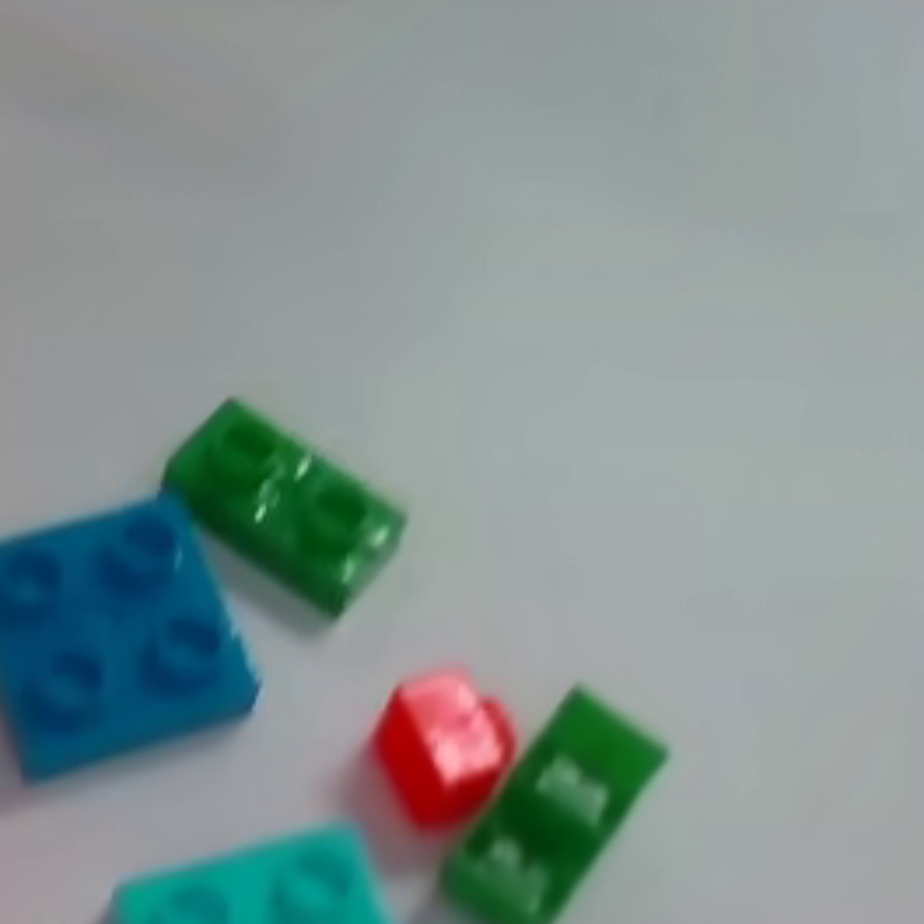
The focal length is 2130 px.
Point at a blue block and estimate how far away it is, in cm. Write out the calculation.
Location: (96, 621)
Opposite edges: (69, 525), (139, 748)
Apparent span = √((139 - 69)² + (748 - 525)²) = 234 px
Physical span ≈ 3.2 cm
Depth = focal length × physical span / apparent span = 2130 × 3.2 / 234 = 29.1 cm
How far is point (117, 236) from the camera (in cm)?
31.9
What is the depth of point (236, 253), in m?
0.323
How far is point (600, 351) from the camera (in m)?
0.329
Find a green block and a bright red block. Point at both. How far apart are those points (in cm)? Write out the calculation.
Green block: pixel (253, 484), depth ≈ 28.9 cm
Bright red block: pixel (446, 736), depth ≈ 27.0 cm
Gap across the image ≈ 4.1 cm
Depth gap = 28.9 - 27.0 = 1.9 cm
Distance = √(gap across the image² + depth gap²) = √(4.1² + 1.9²) = 4.5 cm
